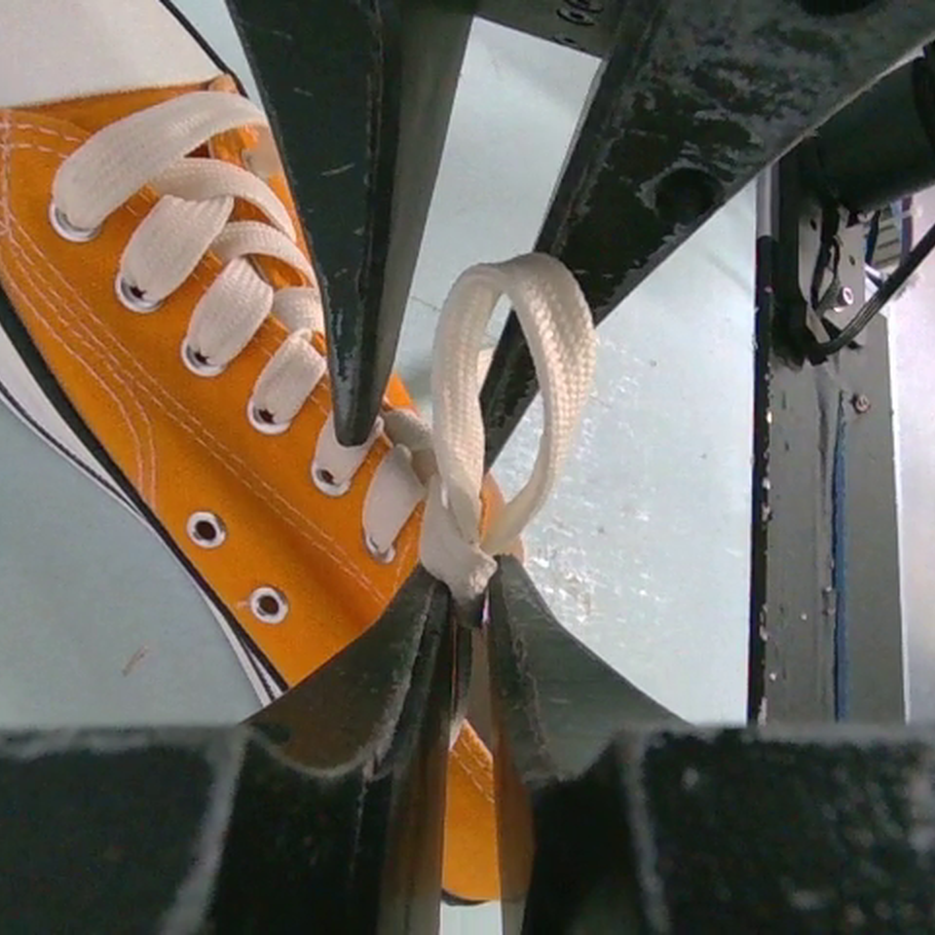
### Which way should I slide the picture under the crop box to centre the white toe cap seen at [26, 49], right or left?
right

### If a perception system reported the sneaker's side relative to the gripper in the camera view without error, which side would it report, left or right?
left

